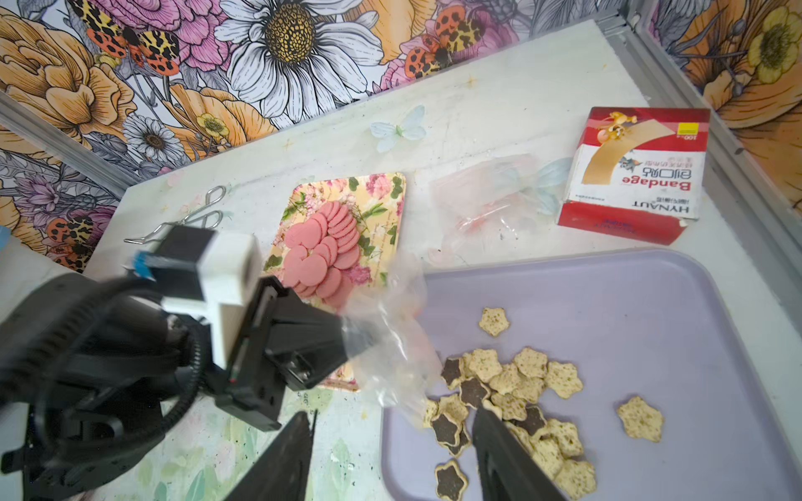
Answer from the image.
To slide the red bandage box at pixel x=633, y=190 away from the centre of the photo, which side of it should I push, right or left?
Left
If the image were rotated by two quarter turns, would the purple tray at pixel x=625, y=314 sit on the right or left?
Left
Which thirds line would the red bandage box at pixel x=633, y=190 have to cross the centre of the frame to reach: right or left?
Left
